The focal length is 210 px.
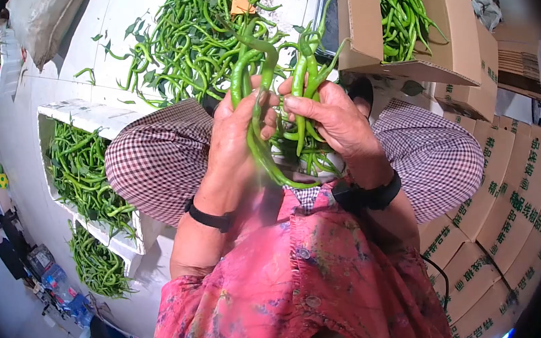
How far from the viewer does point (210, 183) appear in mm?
248

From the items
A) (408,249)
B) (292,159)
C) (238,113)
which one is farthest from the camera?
(292,159)

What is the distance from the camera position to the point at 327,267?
21.9 centimetres

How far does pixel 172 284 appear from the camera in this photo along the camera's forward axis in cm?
25.8

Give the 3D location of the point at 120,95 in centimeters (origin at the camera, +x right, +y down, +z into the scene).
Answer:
(-56.6, -26.4, 59.6)

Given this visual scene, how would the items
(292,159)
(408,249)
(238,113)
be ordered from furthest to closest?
(292,159) > (408,249) > (238,113)

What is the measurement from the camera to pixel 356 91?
1.906 feet

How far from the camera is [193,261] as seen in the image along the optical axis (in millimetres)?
298

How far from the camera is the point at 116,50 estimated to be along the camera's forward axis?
52.0cm

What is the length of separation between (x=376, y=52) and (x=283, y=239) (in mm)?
311

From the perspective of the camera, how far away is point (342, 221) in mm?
269

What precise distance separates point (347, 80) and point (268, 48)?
489 mm

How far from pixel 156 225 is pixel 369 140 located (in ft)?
2.300

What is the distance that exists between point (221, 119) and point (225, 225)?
15.1 centimetres

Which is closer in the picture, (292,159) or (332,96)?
(332,96)

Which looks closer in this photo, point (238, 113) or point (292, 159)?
point (238, 113)

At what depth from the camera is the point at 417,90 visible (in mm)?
579

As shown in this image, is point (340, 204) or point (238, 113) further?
point (340, 204)

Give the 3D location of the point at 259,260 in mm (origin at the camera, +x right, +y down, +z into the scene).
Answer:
(-12, 116, 243)

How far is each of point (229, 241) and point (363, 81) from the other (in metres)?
0.590

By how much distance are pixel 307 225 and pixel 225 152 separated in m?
0.141

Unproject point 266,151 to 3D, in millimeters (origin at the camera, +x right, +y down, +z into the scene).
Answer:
(-6, -23, 273)

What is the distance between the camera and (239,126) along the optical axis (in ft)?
0.739
